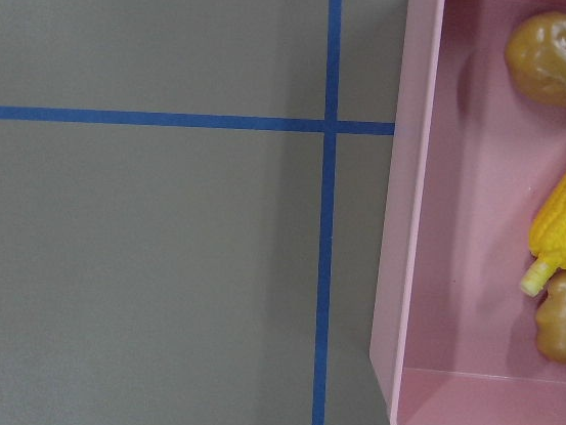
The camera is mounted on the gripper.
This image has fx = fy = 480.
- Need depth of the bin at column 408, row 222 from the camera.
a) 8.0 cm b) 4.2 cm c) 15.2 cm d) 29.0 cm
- d)
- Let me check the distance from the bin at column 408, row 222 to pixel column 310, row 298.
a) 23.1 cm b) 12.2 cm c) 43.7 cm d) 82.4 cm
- b)
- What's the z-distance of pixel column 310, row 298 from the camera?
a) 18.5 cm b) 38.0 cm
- b)
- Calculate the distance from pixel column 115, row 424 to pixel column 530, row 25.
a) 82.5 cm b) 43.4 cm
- b)
